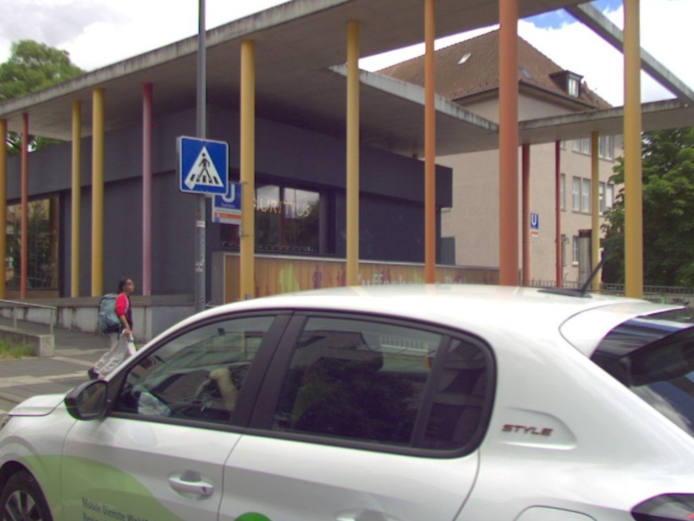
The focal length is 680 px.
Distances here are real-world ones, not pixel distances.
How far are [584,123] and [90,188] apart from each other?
14522mm

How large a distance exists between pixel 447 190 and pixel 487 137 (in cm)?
269

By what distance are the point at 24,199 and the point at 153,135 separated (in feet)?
18.9

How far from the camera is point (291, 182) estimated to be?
1847 centimetres

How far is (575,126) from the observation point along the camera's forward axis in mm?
20945

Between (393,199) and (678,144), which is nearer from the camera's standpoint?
(393,199)

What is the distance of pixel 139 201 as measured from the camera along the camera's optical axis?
1812cm

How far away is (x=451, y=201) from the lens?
2465cm

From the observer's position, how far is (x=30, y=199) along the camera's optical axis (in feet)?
70.7

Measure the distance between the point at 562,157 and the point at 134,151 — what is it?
1179 inches

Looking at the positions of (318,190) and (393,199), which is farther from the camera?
(393,199)

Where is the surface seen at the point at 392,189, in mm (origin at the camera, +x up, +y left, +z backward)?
(2216, -1464, -22118)

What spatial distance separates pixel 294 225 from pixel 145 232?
170 inches

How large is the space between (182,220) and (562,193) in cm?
3012

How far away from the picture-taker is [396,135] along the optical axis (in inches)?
884

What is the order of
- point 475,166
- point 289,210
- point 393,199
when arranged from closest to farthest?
point 289,210 → point 393,199 → point 475,166

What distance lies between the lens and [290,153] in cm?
1842

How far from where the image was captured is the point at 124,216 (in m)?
18.6

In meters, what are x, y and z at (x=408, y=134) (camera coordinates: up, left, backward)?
(3.96, -2.00, -22.37)

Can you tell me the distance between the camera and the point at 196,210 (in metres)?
16.5

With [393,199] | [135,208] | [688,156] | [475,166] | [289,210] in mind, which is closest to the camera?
[135,208]

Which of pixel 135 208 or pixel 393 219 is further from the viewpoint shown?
pixel 393 219

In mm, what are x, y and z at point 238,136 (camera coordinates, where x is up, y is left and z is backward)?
(3000, 2720, -17060)
